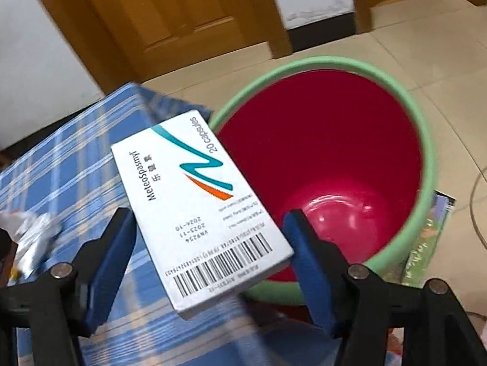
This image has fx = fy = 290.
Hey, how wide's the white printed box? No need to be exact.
46 millimetres
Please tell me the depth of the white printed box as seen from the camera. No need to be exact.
101 millimetres
